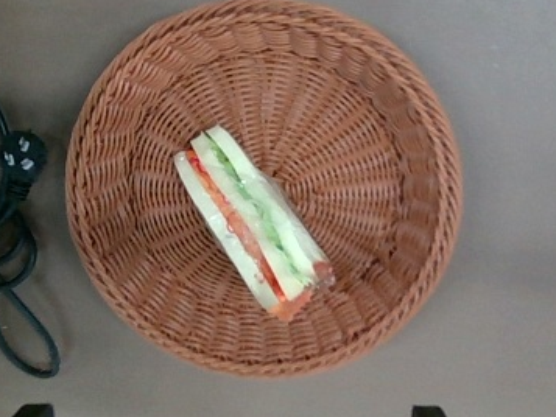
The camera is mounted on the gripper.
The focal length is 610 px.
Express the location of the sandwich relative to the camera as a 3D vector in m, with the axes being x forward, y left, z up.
(0.413, 0.023, -0.001)

